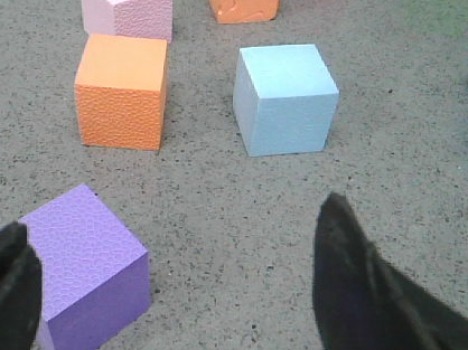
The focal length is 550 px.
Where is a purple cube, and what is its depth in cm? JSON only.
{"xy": [94, 262], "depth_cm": 27.5}
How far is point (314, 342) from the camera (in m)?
0.312
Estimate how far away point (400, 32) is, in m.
0.543
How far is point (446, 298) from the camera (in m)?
0.336
